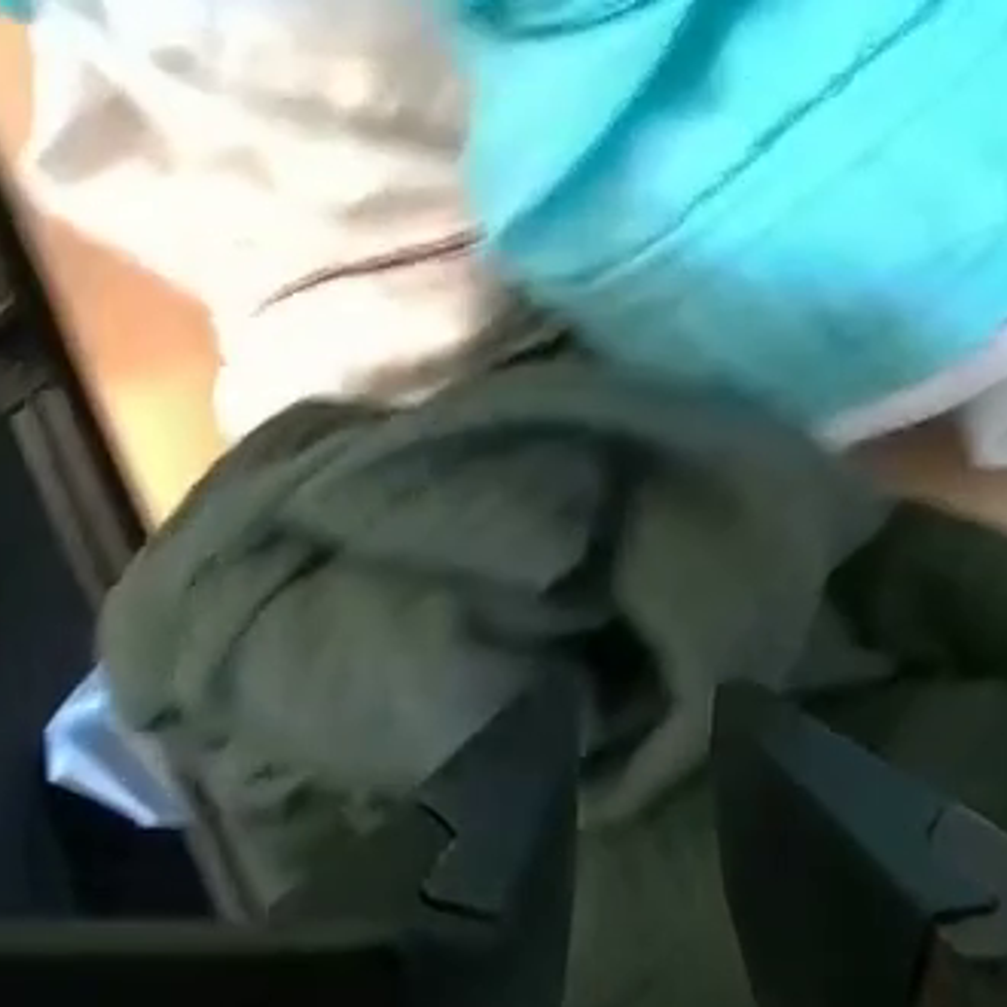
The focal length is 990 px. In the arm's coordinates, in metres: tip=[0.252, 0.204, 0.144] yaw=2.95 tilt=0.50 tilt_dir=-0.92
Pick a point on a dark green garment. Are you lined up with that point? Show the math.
Dark green garment: at (382, 581)
Where the gripper would land: (828, 609)
Offset right in the picture ≈ -0.058 m
Offset up in the picture ≈ 0.012 m
Picture right, in the arm's axes = (cos(yaw), sin(yaw)) = (cos(2.95), sin(2.95)) = (-0.982, 0.190)
Picture up, in the arm's axes = (-sin(yaw), cos(yaw)) = (-0.190, -0.982)
Move = offset right × picture right + offset up × picture up = -0.058 × (-0.982, 0.190) + 0.012 × (-0.190, -0.982) = (0.055, -0.023) m
Target = tip + move = (0.252, 0.204) + (0.055, -0.023) = (0.307, 0.181) m
Distance to move = √(0.055² + (-0.023)²) = 0.060 m
Lined up (within 0.02 m)? 0.060 ≥ 0.02, so no
